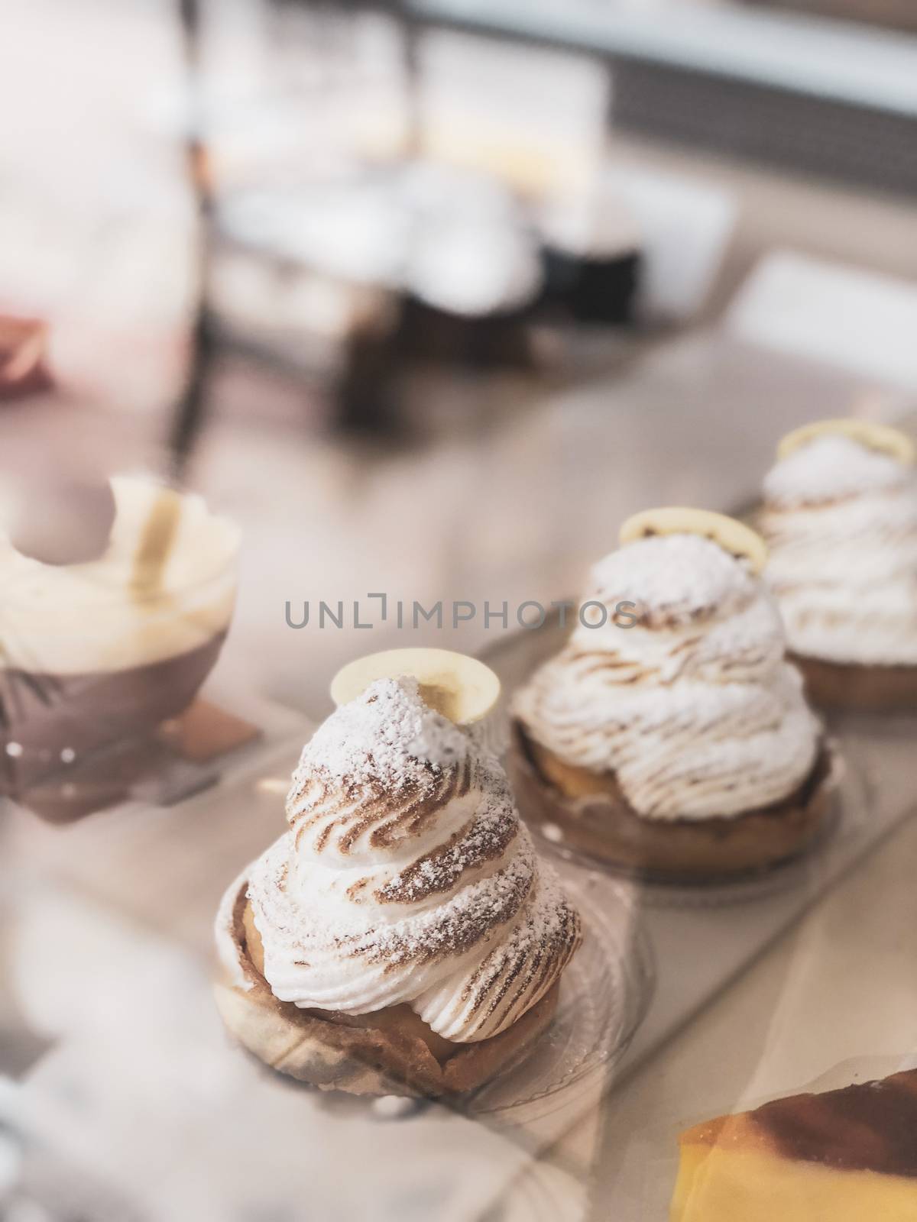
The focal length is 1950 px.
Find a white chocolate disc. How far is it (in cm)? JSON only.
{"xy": [433, 677], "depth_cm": 43.8}
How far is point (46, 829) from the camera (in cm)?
50.0
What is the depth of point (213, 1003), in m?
0.443
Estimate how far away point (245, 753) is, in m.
0.510
